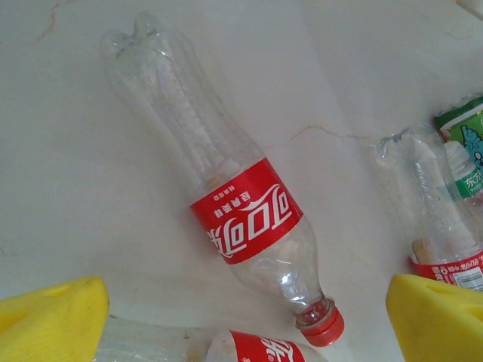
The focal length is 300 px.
Question: If you crop this photo a little at a time from the bottom edge, which of the small green label seen at (469, 185) or the barcode seen at (470, 279) gets cut off first?
Answer: the barcode

Question: To set a sponge in the same half of the image as the barcode seen at (470, 279), should the robot put it in the right or left half?
Answer: right

Question: In a top-to-bottom list of what's in the photo, would the small green label seen at (469, 185) be placed after the barcode seen at (470, 279)?
Answer: no

Question: To separate the small green label seen at (469, 185) from the gripper, is it good advice to move the small green label seen at (469, 185) toward the camera image's right?
Answer: yes

